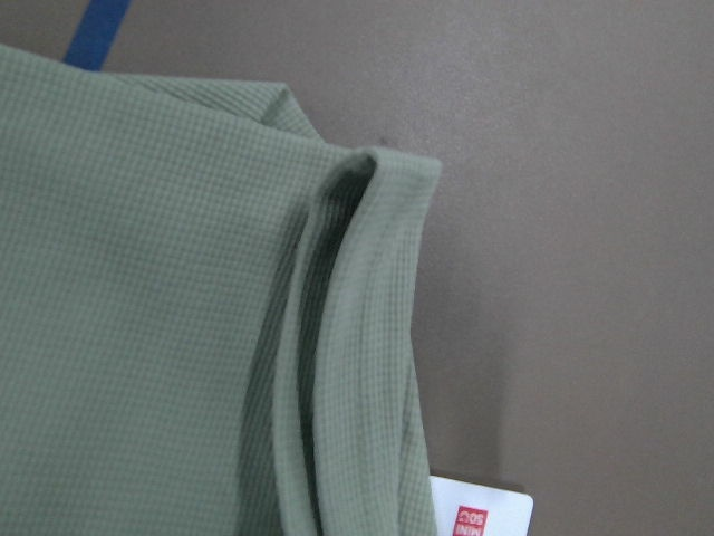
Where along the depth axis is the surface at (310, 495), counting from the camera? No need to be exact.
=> About 14 centimetres.
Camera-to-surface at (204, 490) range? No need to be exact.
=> About 14 centimetres.
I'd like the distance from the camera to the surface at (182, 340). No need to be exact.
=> About 14 centimetres.
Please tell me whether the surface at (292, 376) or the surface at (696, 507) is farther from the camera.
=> The surface at (696, 507).
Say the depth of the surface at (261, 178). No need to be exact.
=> About 15 centimetres.
